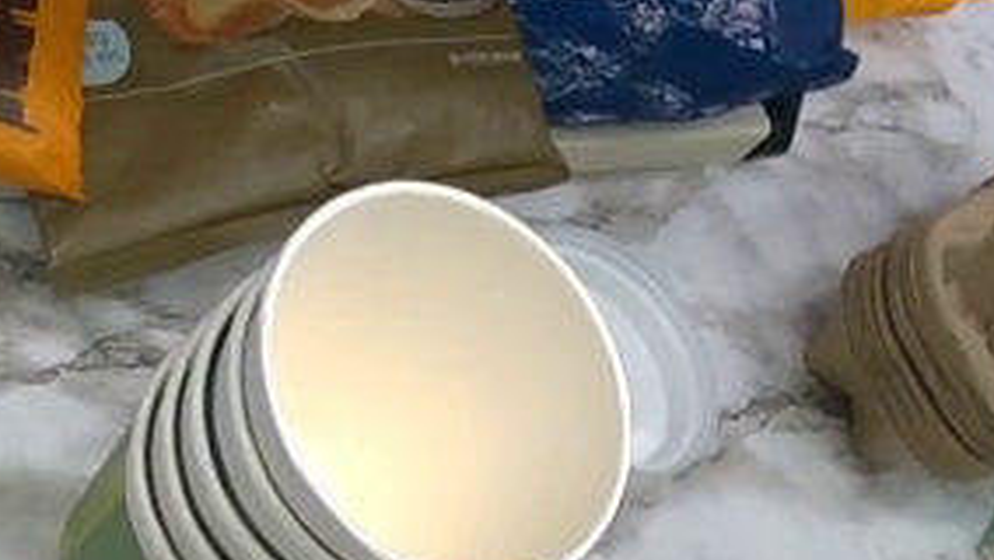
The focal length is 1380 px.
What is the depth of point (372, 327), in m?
0.305
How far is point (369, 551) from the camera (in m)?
0.256
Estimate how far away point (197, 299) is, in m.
0.459
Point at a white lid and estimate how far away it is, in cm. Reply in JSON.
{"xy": [663, 358], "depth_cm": 48.0}
